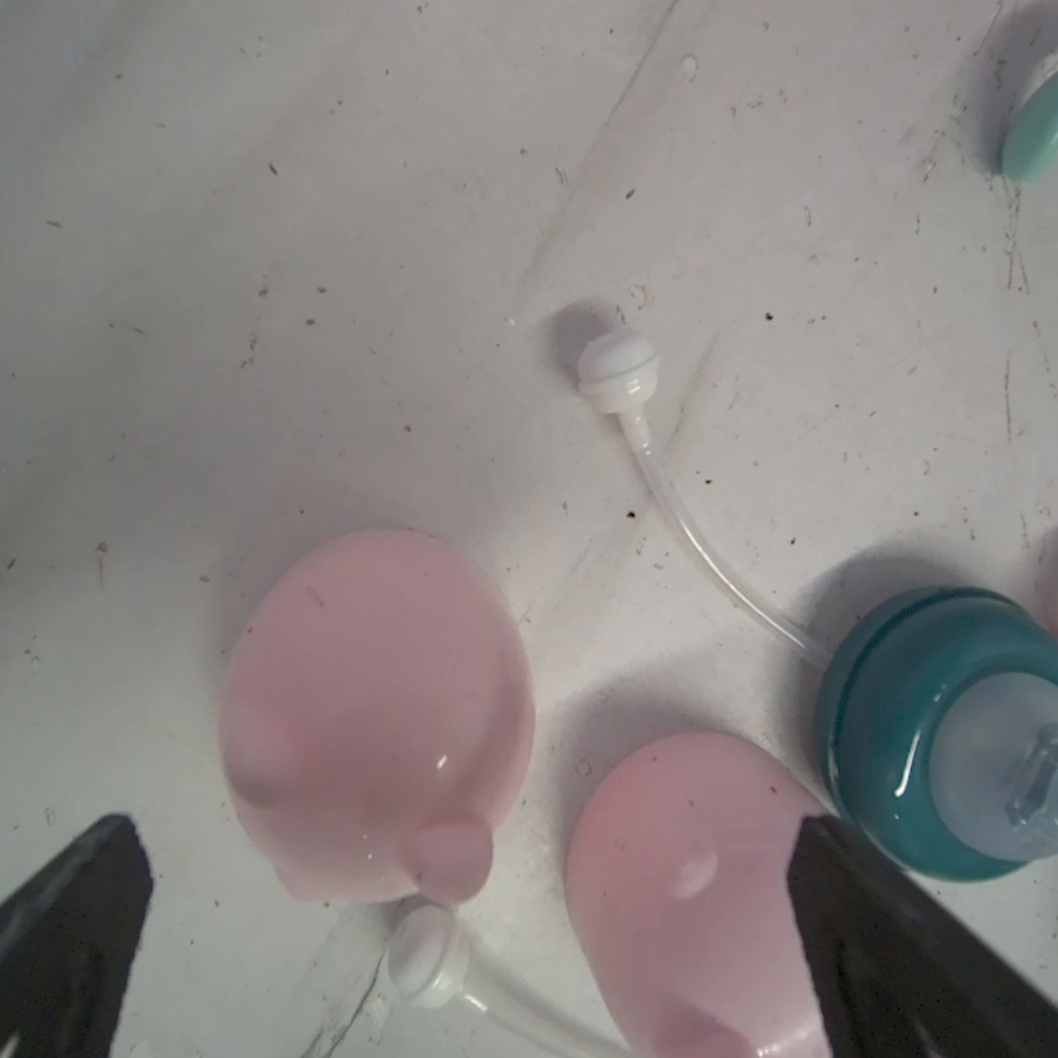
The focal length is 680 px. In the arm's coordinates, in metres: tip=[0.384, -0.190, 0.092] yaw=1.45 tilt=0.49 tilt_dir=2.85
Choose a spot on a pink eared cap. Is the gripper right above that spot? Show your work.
Pink eared cap: pixel (369, 714)
Spot straight below the gripper: (468, 767)
Error right in the picture: about -0.017 m
Error up in the picture: about 0.011 m
Picture right, in the arm's axes = (cos(yaw), sin(yaw)) = (cos(1.45), sin(1.45)) = (0.121, 0.993)
Picture up, in the arm's axes = (-sin(yaw), cos(yaw)) = (-0.993, 0.121)
Move = error right * picture right + error up * picture up = -0.017 * (0.121, 0.993) + 0.011 * (-0.993, 0.121) = (-0.013, -0.016) m
Target = tip + move = (0.384, -0.190) + (-0.013, -0.016) = (0.371, -0.206) m
Distance to move = sqrt((-0.013)^2 + (-0.016)^2) = 0.021 m
Lined up (within 0.02 m)? 0.021 >= 0.02, so no
